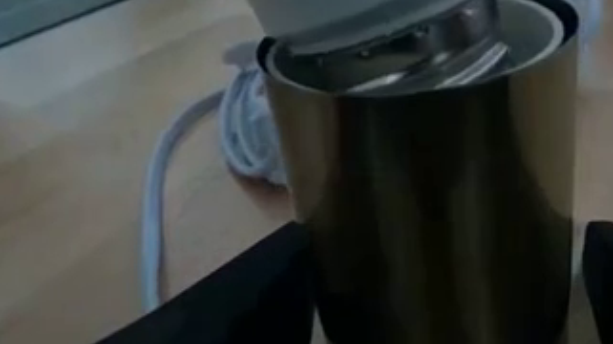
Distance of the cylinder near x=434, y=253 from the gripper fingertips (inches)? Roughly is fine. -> 1 inch.
